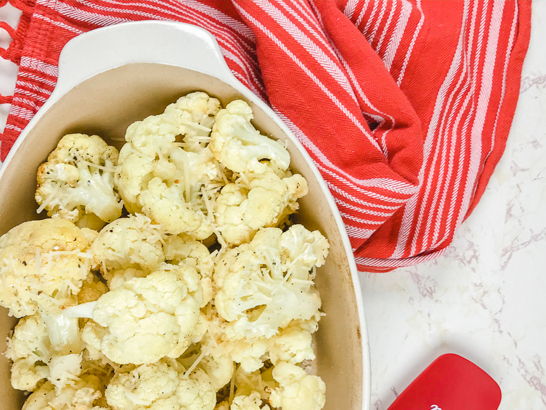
Exceeds 0.03 m in width: the roasted cauliflower floret seen at column 267, row 299? (Y/N)
Answer:
Y
Along its longest axis, how long is the baking dish handle seen at column 139, row 50 (m)? Reply in plain English.
Answer:
That's around 0.077 m.
How wide is the browned cauliflower floret seen at column 171, row 165 where the fingers would close on it (m)? Reply in plain English.
Answer:
About 0.051 m, judging by the image.
Estimate the camera's range to the baking dish handle seen at column 139, row 50. Report lengths in m. Reply in plain English.
Answer:
I'd say 0.323 m.
